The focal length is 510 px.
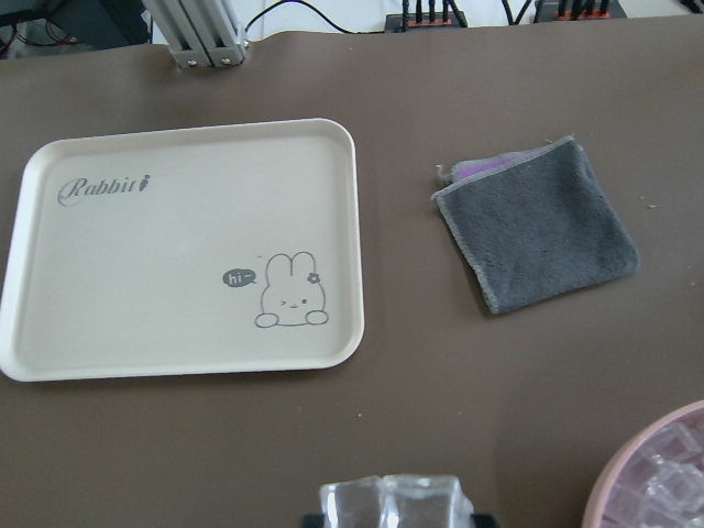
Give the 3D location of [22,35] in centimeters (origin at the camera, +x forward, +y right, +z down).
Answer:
(62.1, -40.6, -27.8)

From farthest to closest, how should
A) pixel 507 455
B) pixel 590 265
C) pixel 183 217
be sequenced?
pixel 183 217, pixel 590 265, pixel 507 455

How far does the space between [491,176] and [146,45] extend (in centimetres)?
36.3

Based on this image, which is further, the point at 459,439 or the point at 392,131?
the point at 392,131

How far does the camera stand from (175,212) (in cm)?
45.2

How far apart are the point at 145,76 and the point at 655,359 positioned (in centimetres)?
51.3

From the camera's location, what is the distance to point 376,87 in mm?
472

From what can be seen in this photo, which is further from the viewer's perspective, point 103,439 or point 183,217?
point 183,217

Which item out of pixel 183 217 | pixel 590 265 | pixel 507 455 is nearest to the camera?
pixel 507 455

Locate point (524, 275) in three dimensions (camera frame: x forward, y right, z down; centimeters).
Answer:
(39.3, 13.2, 1.0)

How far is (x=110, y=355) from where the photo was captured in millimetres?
417

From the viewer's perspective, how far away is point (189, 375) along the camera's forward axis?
0.41 meters

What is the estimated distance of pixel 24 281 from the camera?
1.455ft

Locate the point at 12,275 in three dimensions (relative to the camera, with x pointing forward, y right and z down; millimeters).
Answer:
(438, -294, 11)

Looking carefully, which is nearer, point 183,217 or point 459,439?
point 459,439

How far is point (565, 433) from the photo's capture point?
0.37 meters

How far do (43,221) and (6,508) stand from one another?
23.9 cm

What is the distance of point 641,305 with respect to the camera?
0.39m

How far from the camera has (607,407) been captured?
14.53 inches

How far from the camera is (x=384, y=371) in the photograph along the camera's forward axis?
0.39 meters

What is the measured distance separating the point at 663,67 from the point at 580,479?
359 millimetres

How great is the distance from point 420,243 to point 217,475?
0.786ft

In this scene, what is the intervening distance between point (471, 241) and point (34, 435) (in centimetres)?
38.1
